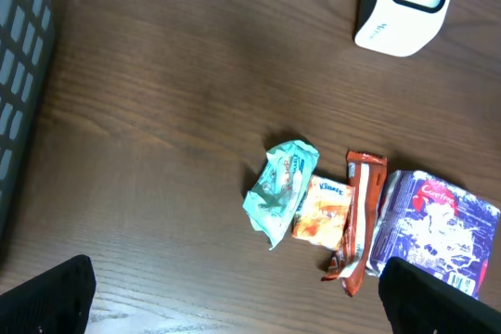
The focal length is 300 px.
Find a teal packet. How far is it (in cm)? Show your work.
Pixel: (275, 196)
Edges: (259, 230), (300, 141)
Size in the image = √((300 − 259)² + (230 − 141)²) = 98 px
True size ≈ 10.9 cm
Depth = focal length × true size / size in the image = 300 × 10.9 / 98 = 33.4 cm
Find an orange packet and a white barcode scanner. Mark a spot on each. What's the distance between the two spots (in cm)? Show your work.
Orange packet: pixel (367, 166), depth ≈ 35.6 cm
White barcode scanner: pixel (398, 23), depth ≈ 34.4 cm
Gap in the image plane ≈ 16.8 cm
Depth gap = 35.6 − 34.4 = 1.2 cm
Total distance = √(gap in the image plane² + depth gap²) = √(16.8² + 1.2²) = 16.8 cm
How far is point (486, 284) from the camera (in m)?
0.390
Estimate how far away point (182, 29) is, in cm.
35.9
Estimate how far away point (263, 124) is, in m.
0.362
